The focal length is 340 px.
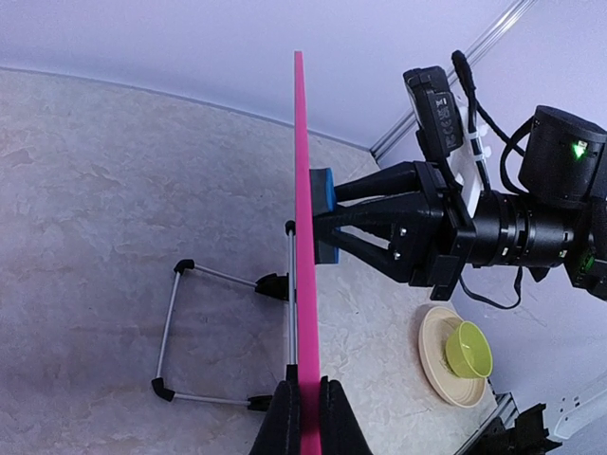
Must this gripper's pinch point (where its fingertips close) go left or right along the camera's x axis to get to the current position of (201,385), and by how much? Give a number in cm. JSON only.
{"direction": "left", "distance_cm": 10.4}

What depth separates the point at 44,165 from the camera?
31.7 centimetres

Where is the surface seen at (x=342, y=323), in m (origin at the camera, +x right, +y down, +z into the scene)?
(0.054, 0.135, 0.459)

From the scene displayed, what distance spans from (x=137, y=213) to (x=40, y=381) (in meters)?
0.224

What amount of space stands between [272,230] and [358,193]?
265 mm

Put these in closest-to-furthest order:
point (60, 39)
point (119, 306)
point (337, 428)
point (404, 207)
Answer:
point (337, 428) → point (404, 207) → point (119, 306) → point (60, 39)

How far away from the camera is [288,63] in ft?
1.995

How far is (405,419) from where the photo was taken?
1.354 feet

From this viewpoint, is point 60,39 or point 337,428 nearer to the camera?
point 337,428

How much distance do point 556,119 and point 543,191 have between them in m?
0.051

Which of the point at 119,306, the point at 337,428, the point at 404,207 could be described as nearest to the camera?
the point at 337,428

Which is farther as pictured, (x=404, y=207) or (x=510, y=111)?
(x=510, y=111)

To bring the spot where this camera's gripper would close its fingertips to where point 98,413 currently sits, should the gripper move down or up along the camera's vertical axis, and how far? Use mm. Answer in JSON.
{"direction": "down", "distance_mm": 111}

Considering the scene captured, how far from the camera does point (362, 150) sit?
92.2cm

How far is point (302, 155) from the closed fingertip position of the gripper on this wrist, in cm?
10.3

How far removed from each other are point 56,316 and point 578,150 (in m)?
0.443

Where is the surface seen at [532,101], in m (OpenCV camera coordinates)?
(0.522, -0.289, 0.606)

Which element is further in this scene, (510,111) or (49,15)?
(510,111)

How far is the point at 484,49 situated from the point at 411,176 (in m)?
0.722

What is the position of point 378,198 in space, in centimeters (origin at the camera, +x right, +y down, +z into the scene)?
(4.9, -2.0, 21.7)

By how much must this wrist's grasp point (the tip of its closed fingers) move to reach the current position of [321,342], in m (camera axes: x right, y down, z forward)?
(0.022, 0.098, 0.324)

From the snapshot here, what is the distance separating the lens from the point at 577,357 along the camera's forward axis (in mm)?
502

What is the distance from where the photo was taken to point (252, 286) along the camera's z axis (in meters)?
0.409

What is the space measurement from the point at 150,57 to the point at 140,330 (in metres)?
0.457

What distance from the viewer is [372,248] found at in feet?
0.754

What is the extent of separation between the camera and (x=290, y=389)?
85 mm

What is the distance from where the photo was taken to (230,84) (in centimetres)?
60.6
